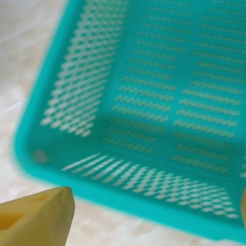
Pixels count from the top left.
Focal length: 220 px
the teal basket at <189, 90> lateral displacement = 4.6cm to the right.
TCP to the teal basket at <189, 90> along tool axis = 21.8cm.
